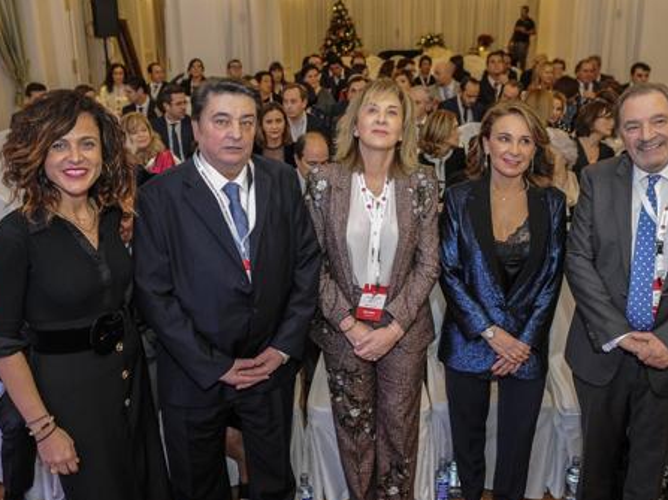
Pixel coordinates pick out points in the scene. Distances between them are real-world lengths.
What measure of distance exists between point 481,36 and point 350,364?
16711mm

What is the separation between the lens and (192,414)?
7.86 feet

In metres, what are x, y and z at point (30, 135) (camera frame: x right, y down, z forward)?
(-0.83, -0.32, 1.98)

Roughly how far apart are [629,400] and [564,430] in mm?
510

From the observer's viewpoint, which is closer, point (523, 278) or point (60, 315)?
point (60, 315)

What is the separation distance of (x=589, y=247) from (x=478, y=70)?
1385 cm

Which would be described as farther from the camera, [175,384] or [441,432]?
[441,432]

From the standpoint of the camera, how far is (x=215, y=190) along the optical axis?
228cm

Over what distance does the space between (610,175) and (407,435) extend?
1203 millimetres

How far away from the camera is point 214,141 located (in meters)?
2.21

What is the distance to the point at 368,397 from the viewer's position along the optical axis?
2.65 metres

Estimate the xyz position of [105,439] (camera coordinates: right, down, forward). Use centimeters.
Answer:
(-71, 59, 222)

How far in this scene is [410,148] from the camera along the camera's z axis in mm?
2539

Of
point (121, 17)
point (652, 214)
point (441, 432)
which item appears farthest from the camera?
point (121, 17)

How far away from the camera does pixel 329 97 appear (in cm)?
913

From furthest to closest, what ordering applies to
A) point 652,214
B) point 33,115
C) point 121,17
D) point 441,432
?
1. point 121,17
2. point 441,432
3. point 652,214
4. point 33,115

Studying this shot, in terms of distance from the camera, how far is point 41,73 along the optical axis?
386 inches

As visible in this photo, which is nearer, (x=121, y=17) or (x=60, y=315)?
(x=60, y=315)

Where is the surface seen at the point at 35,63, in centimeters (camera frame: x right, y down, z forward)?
(-405, -253, 974)

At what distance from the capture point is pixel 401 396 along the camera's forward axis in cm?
262

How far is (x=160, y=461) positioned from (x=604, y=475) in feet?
5.46

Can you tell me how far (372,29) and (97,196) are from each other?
59.6 feet

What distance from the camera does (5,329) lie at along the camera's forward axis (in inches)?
78.4
